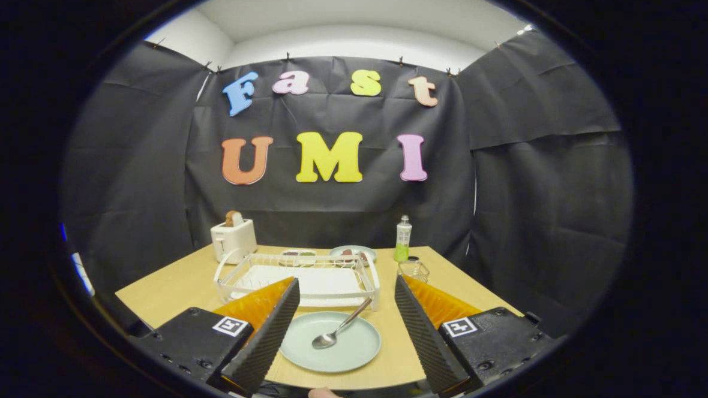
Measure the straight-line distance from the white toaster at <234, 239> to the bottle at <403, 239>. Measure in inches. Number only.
25.2
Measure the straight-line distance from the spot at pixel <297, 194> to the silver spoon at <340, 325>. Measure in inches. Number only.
29.9
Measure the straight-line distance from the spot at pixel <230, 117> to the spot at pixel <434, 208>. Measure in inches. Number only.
52.5
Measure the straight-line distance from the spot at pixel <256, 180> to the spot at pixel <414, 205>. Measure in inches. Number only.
33.7
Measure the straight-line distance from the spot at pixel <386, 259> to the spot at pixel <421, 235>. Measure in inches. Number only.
14.2
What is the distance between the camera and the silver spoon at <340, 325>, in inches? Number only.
12.3
